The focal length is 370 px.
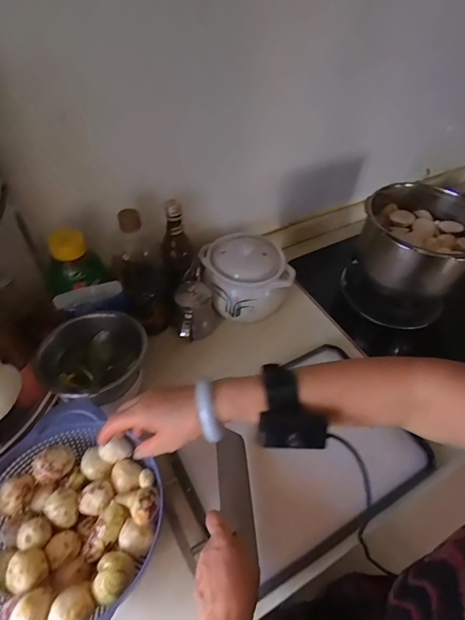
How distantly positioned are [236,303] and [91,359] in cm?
28.3

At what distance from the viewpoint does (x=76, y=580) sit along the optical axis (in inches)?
17.94

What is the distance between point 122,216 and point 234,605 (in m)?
0.521

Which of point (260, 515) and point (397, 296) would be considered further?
point (397, 296)

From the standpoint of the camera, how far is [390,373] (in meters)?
0.383

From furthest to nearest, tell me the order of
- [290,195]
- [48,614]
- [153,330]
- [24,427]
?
[290,195]
[153,330]
[24,427]
[48,614]

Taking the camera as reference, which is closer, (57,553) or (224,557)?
(224,557)

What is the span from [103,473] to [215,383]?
0.248m

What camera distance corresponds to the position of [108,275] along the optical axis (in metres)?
0.641

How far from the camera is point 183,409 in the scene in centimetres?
40.3

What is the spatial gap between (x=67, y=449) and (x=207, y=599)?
274 millimetres

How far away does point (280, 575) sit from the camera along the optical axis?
0.473 m

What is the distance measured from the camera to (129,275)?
661mm

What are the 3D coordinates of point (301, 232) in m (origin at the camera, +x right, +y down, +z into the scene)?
(0.175, -0.197, 0.944)

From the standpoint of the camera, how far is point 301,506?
50.7cm

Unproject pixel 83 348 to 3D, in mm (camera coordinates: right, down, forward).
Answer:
(-251, 64, 625)

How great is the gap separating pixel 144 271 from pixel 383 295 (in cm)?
47.9

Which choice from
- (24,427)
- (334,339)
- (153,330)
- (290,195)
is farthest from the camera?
(290,195)

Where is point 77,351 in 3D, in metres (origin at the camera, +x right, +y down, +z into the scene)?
(-0.260, 0.069, 0.620)

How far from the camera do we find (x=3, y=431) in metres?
0.566

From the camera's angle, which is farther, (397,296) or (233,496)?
(397,296)

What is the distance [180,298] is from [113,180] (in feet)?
1.513

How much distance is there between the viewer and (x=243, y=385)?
1.308 feet
